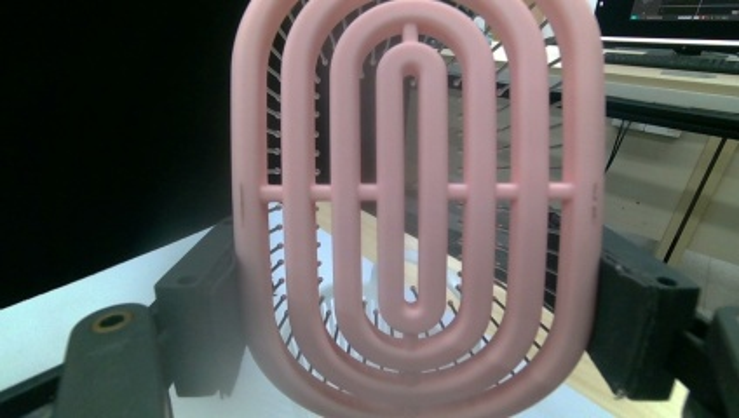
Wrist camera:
Q1. Does the spot at (659,131) or the spot at (243,305) sit farther from the camera?
A1. The spot at (659,131)

Q2. Does the spot at (142,258) or the spot at (546,171) sit farther from the camera?
A2. The spot at (142,258)

Q3. How far back from the lens is the spot at (433,155)?
A3. 7.0 cm

Q4. Depth to the spot at (389,80), please.
A4. 6.9 cm

Q5. Please compute the straight-line distance between the spot at (659,131) and the spot at (433,155).
A5. 132.1 cm

Q6. More than 4.6 cm between the camera and the spot at (438,129)? Yes or no?
A6. Yes

